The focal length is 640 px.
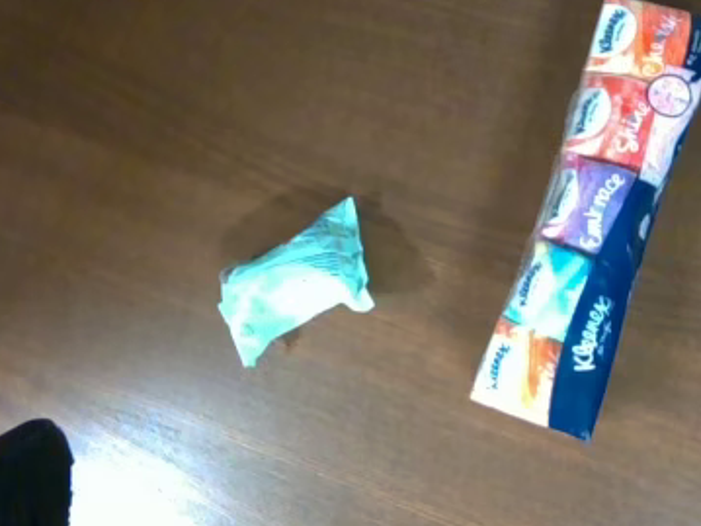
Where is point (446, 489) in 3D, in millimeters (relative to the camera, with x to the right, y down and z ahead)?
(66, 153, 432)

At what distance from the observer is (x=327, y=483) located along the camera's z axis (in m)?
0.459

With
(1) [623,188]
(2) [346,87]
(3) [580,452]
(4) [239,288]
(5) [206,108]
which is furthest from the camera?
(5) [206,108]

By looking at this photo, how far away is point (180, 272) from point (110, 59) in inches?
7.68

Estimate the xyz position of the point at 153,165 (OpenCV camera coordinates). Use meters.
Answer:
(-0.156, -0.079, 0.526)

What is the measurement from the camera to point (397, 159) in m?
0.463

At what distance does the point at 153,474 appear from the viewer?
503 mm

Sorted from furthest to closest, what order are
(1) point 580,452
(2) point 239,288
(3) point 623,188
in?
(2) point 239,288
(1) point 580,452
(3) point 623,188

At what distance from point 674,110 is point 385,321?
235mm

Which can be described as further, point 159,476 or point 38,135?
point 38,135

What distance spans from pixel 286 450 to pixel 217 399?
2.56 inches

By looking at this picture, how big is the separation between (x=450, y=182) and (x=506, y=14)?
13.1cm

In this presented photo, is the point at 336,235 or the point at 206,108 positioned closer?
the point at 336,235

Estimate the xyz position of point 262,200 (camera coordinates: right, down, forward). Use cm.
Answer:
(-6.6, -4.8, 49.3)

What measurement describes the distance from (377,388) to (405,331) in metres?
0.044

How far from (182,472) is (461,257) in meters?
0.262

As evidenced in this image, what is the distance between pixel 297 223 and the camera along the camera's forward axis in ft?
1.583

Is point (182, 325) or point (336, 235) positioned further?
point (182, 325)

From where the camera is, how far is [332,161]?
47.8 cm

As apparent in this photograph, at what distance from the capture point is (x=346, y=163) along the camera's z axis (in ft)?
1.557

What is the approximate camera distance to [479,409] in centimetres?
42.9

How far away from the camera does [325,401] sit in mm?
465

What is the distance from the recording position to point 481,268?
43.7 cm
